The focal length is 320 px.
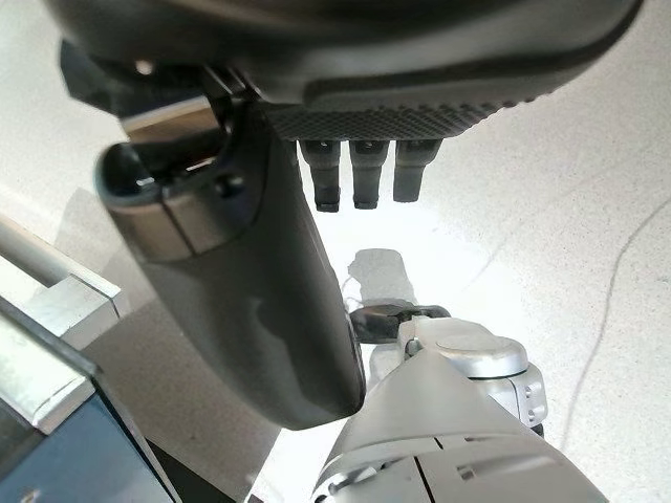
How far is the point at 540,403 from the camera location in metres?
0.27

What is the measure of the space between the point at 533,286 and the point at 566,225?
0.13 meters

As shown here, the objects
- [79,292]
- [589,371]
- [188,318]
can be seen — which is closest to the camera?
[188,318]

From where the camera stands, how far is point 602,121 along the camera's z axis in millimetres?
616

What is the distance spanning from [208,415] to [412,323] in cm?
48.9

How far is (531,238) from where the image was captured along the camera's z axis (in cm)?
60.9

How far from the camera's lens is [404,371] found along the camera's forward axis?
251 mm

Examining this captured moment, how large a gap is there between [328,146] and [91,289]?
0.629 ft

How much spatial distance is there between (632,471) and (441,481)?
0.72m

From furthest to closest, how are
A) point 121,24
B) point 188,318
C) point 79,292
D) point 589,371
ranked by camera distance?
1. point 589,371
2. point 79,292
3. point 188,318
4. point 121,24

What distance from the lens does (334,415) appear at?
0.10 meters

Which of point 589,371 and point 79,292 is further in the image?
point 589,371

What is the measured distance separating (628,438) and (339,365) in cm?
76.8

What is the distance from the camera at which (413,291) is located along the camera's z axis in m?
0.63

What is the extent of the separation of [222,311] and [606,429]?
0.78 m

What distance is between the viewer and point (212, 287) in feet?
0.20

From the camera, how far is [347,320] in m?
0.09

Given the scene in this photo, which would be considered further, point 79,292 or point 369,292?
point 369,292

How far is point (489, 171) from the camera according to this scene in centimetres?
63.5

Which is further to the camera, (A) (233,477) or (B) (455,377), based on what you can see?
(A) (233,477)

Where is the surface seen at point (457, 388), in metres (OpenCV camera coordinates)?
(0.082, 0.082, 0.209)

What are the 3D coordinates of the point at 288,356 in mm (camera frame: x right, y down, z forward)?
(-11, 23, 77)

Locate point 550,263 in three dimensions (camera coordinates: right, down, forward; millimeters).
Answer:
(411, 3, 600)
